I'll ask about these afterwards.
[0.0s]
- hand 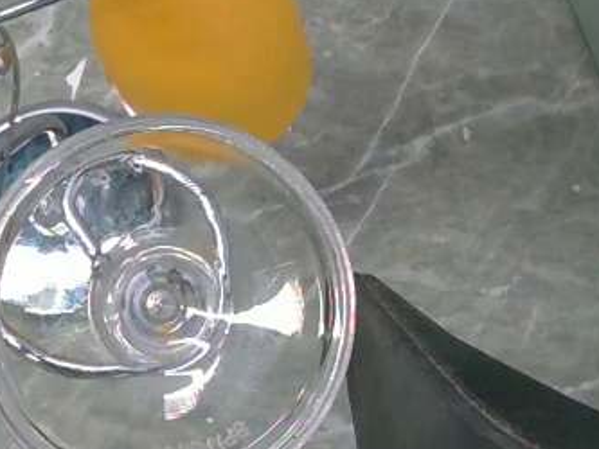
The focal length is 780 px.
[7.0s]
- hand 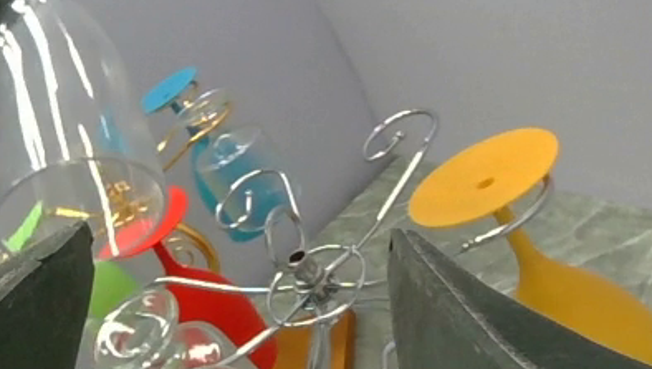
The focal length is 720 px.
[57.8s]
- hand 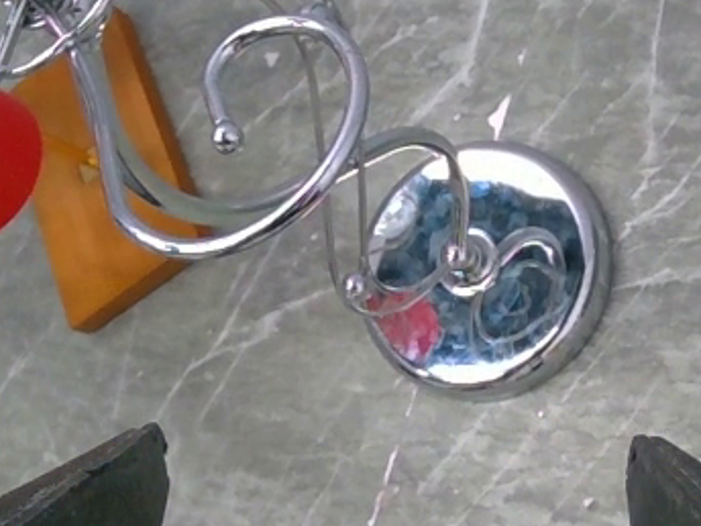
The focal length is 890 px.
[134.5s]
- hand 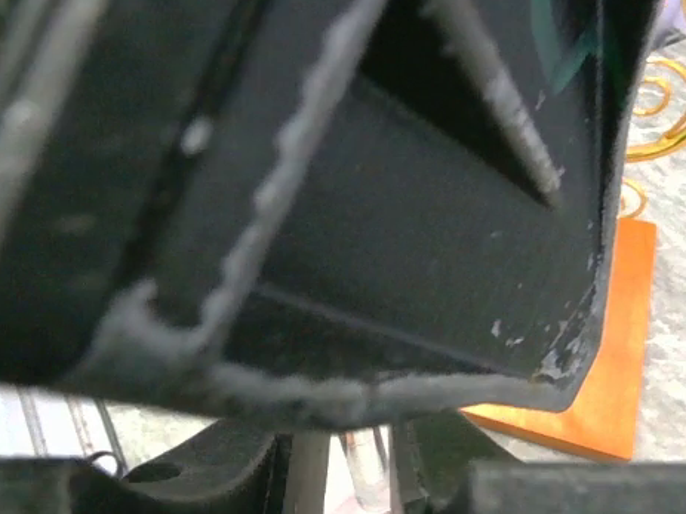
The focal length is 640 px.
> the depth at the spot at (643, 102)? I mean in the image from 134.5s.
approx. 64.2 centimeters
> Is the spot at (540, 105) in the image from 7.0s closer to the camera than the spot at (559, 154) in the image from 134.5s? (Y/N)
N
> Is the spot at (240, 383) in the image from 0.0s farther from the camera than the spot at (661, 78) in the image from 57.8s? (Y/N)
N
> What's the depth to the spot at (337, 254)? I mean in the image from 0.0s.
approx. 14.4 centimeters
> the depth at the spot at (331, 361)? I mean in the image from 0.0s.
approx. 14.1 centimeters
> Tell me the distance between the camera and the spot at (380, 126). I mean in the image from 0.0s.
approx. 52.5 centimeters
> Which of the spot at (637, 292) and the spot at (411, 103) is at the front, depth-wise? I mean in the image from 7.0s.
the spot at (637, 292)
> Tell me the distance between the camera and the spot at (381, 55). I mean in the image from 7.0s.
approx. 95.8 centimeters
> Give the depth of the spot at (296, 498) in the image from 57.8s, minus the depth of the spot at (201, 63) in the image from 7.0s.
-38.2 centimeters
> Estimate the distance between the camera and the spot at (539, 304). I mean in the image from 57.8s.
approx. 46.1 centimeters
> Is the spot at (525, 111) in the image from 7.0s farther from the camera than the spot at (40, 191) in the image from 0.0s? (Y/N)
Y
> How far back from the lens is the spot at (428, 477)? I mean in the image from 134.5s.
approx. 7.1 centimeters
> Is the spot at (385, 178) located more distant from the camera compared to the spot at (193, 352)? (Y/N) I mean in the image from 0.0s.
Y
